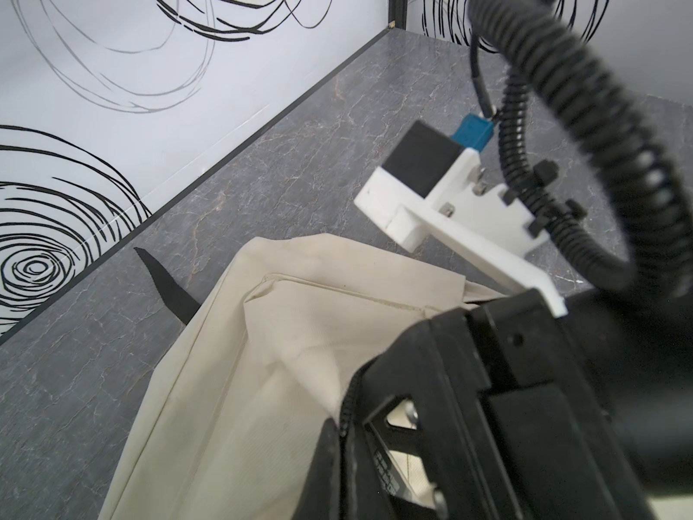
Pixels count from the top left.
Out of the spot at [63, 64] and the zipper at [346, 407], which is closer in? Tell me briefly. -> the zipper at [346, 407]
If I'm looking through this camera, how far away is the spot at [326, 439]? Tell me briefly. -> About 81mm.
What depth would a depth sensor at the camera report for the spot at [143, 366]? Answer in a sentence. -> It's 309mm away.
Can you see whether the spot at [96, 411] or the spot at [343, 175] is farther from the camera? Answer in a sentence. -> The spot at [343, 175], it's more distant.
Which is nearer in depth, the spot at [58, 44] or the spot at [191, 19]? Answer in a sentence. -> That would be the spot at [58, 44].
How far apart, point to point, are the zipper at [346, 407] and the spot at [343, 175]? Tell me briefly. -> About 360mm apart.
